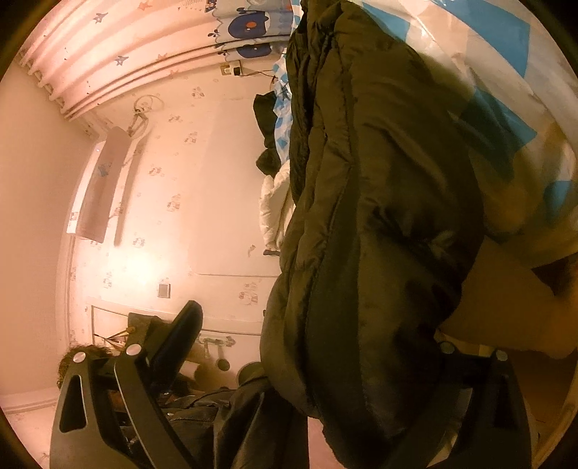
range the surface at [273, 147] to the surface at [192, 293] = 34.8 in.
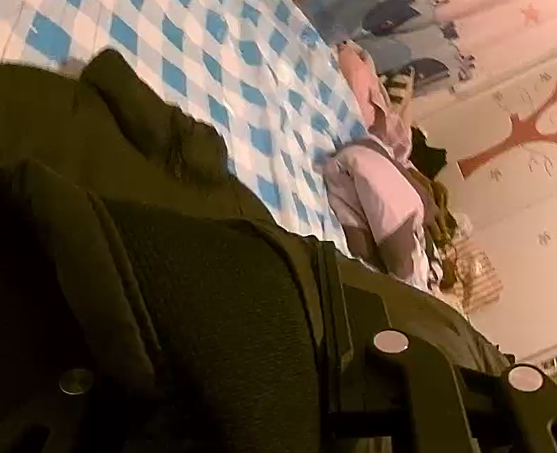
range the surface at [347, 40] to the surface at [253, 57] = 25.3 in.
